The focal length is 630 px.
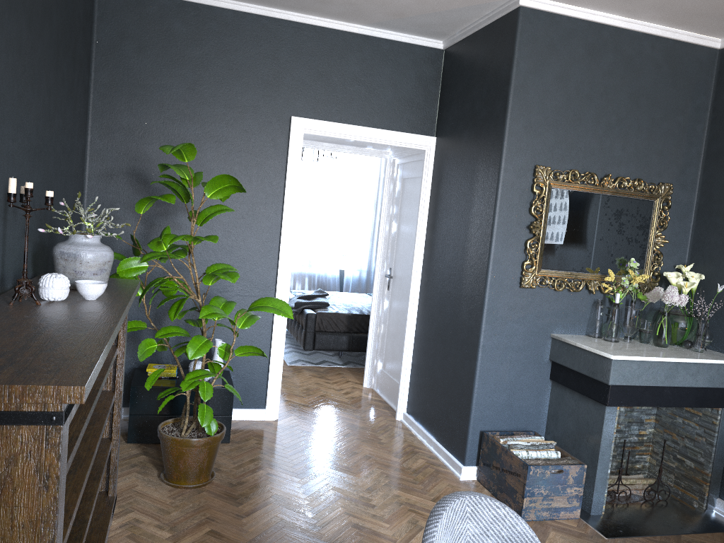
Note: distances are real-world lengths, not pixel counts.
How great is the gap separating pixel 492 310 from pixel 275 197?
1793mm

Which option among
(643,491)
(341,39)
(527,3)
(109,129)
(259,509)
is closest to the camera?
(259,509)

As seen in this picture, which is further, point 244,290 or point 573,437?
point 244,290

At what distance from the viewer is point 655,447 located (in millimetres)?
4336

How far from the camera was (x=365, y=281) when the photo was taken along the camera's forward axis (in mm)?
9680

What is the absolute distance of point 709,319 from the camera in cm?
398

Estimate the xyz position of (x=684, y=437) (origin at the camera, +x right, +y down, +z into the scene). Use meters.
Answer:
(2.11, 1.02, 4.09)

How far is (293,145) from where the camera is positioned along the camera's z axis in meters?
4.57

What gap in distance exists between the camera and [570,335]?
4.09 metres

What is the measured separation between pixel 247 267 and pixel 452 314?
60.4 inches

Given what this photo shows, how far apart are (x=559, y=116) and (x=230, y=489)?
2.99 meters

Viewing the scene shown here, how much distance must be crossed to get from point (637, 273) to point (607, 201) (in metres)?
0.52

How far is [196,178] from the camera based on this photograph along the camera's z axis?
3.57 metres

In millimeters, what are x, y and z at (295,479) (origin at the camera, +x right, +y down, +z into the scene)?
(-397, 1187, 3767)

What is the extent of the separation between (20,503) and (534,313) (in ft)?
10.7

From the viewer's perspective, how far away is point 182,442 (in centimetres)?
341

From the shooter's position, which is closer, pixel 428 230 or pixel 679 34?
pixel 679 34

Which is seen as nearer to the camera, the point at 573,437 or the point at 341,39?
the point at 573,437

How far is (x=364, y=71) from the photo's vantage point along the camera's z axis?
4.69 meters

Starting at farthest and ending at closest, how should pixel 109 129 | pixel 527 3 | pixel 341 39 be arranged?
pixel 341 39 → pixel 109 129 → pixel 527 3

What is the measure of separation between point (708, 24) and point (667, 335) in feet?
6.40

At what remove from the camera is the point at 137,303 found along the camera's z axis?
4444 millimetres

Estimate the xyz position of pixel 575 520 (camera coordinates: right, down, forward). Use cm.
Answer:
(122, 137, 358)
